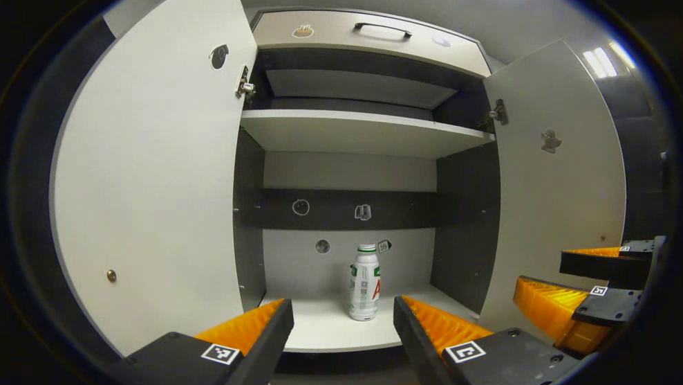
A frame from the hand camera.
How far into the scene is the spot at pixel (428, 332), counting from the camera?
About 8.7 centimeters.
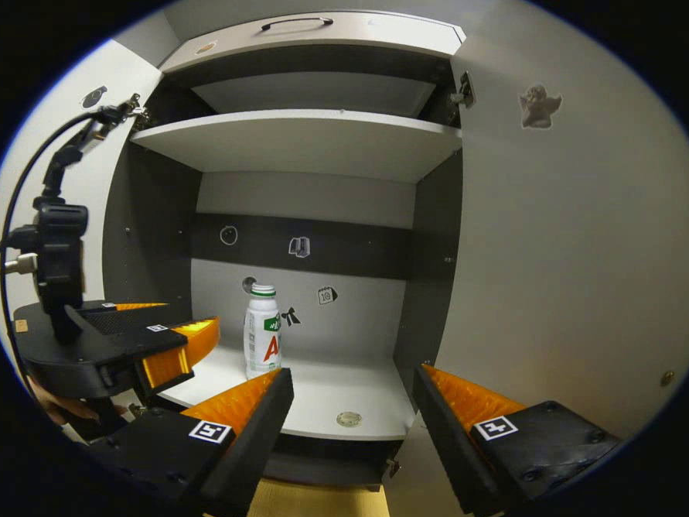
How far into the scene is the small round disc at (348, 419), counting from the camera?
About 29.1 centimeters.
